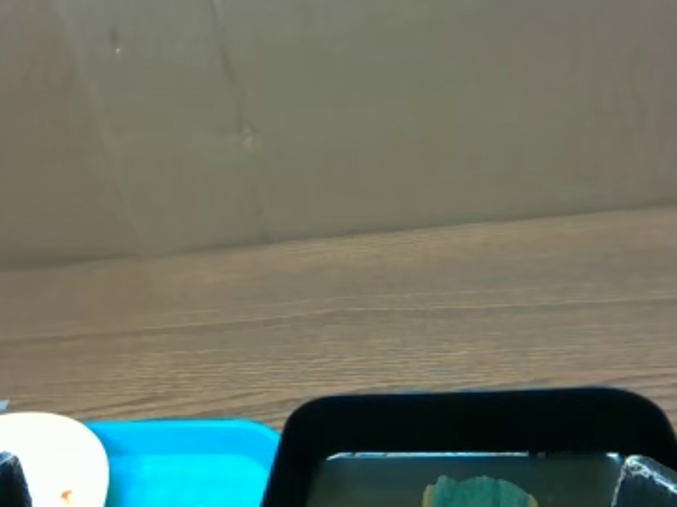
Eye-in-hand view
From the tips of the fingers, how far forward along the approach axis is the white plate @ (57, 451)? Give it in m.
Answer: 0.217 meters
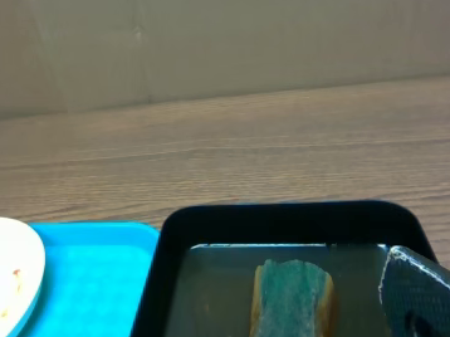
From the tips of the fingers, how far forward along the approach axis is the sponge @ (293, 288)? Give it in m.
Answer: 0.123 meters
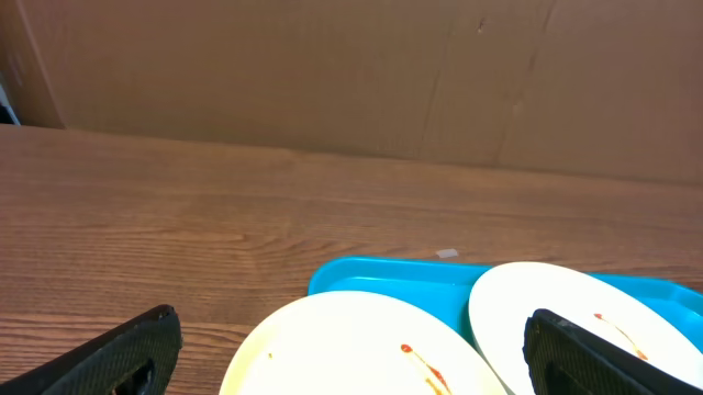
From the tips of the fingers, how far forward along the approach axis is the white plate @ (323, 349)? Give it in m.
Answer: 0.119 meters
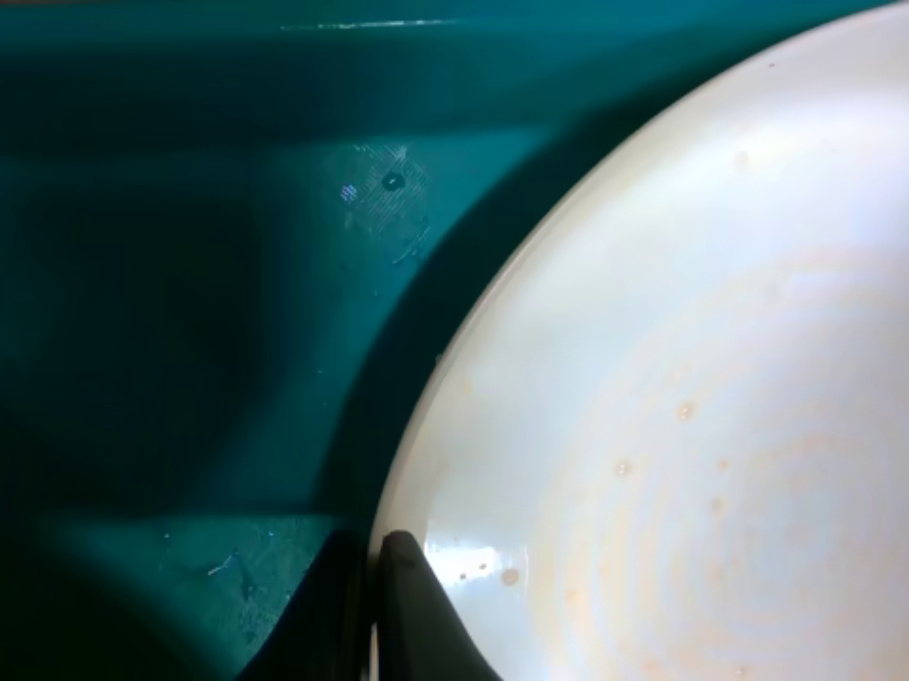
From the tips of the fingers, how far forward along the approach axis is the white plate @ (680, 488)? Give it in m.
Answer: 0.023 meters
